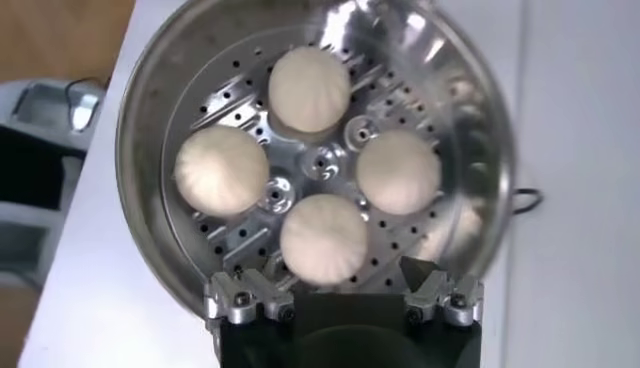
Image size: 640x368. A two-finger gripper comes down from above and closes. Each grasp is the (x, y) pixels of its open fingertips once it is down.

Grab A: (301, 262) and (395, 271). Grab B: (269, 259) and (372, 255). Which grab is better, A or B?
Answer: B

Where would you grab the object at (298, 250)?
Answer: [[319, 292], [324, 186]]

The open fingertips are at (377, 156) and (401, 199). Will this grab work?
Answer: No

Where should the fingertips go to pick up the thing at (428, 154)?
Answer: [[370, 132], [416, 218]]

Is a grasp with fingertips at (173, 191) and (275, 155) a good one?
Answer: No

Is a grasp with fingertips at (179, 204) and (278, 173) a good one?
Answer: No

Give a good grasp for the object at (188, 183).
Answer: [[220, 226], [230, 122]]

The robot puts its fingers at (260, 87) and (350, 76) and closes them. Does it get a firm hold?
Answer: Yes

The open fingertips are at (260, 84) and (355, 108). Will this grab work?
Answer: Yes

